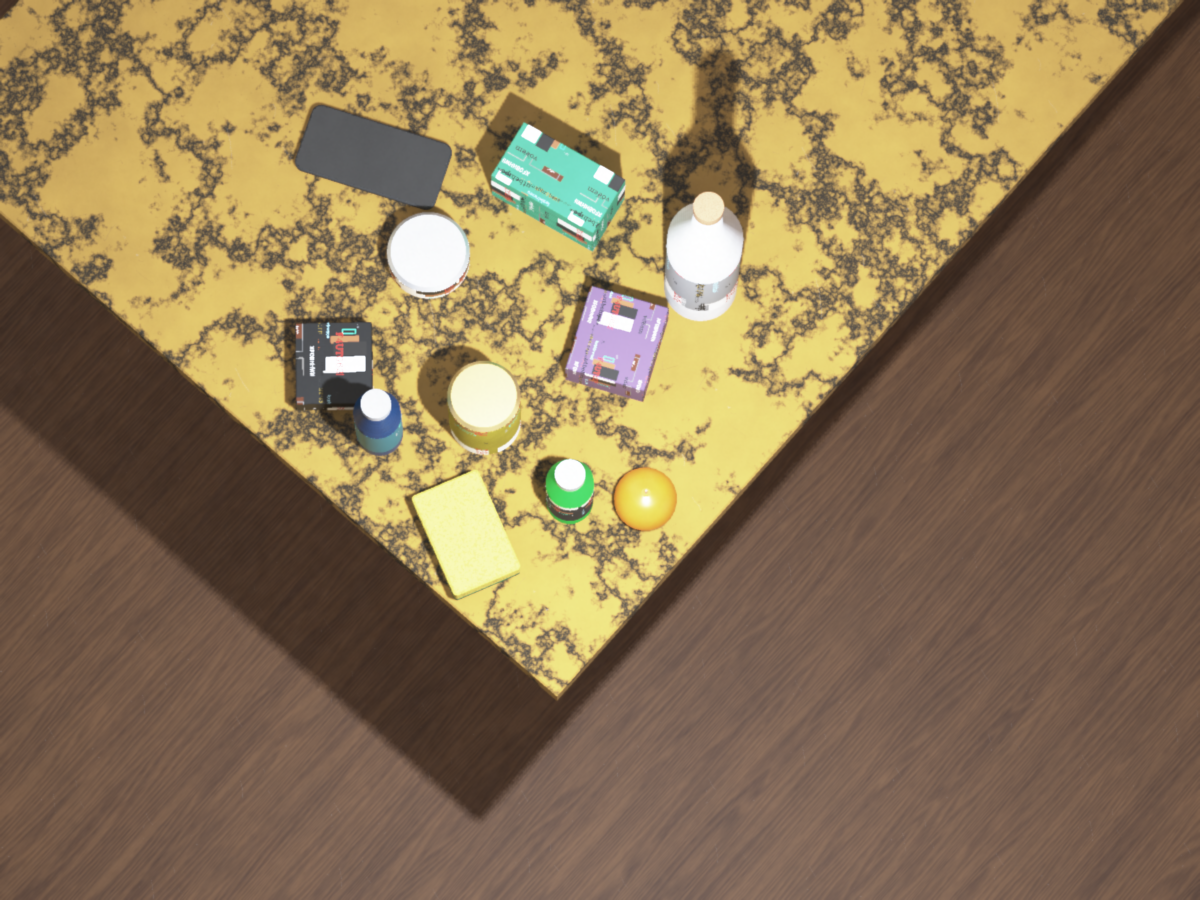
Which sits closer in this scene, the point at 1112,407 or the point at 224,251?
the point at 224,251

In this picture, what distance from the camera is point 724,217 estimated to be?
17.335ft

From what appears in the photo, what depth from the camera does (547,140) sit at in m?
5.457

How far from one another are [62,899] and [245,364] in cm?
82.9

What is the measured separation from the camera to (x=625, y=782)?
603.9 cm

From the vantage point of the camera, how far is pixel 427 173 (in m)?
5.518

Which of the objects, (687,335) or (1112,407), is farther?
(1112,407)

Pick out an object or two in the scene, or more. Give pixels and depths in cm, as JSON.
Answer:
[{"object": "phone", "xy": [373, 157], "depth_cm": 552.2}, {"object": "bottle", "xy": [703, 258], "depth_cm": 529.2}]

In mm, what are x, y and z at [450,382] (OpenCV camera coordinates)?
(-151, -68, 5367)

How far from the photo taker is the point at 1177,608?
239.77 inches

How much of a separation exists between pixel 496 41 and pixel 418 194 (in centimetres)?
18.7

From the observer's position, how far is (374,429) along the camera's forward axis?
5363mm

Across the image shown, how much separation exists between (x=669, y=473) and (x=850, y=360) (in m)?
0.222

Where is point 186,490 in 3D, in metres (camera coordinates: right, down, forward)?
(-0.475, 0.047, 6.112)

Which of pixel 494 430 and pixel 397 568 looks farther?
pixel 397 568

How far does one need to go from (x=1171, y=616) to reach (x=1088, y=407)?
26.2 cm

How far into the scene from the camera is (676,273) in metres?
5.357

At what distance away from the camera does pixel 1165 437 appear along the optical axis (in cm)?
613.5
